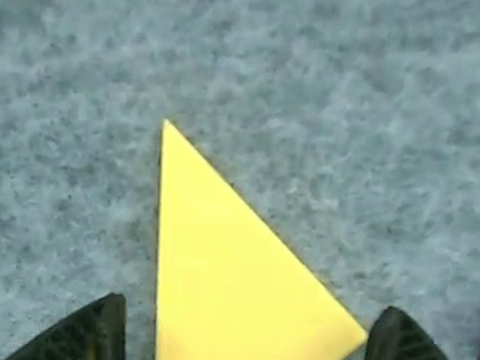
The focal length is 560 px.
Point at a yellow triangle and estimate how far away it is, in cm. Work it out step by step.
Position in the image: (250, 329)
Opposite edges: (158, 311), (351, 317)
Size in the image = sqrt((351 - 158)^2 + (317 - 311)^2) = 193 px
Physical size ≈ 4.4 cm
Depth = focal length * physical size / size in the image = 560 * 4.4 / 193 = 12.8 cm
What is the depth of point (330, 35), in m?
0.12
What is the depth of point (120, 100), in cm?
12.5
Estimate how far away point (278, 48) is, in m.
0.12
